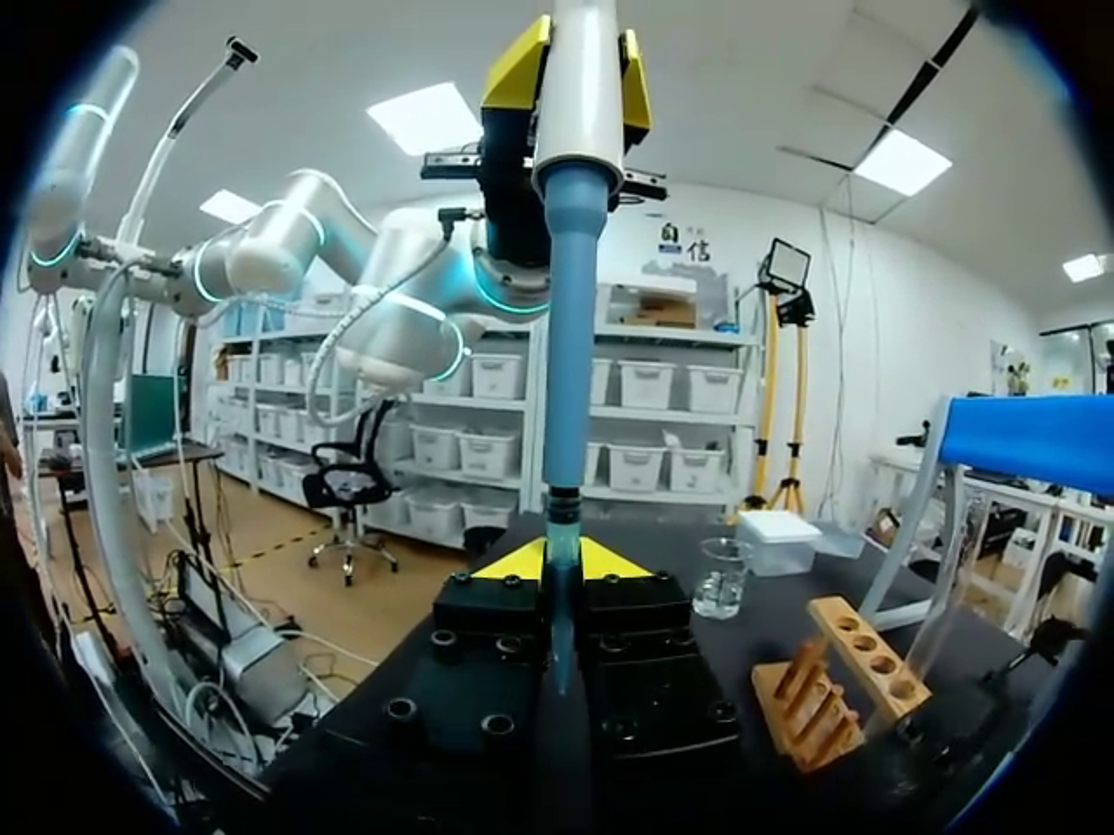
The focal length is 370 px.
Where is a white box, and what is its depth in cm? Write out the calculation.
Pixel: (648, 381)
Endpoints: (622, 384), (671, 384)
Size in pixels = 671 - 622 = 49 px
True size ≈ 24.8 cm
Depth = focal length * true size / size in pixels = 370 * 24.8 / 49 = 187.3 cm
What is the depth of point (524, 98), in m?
0.101
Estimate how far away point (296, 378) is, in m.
2.231
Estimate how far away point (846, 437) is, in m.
2.041
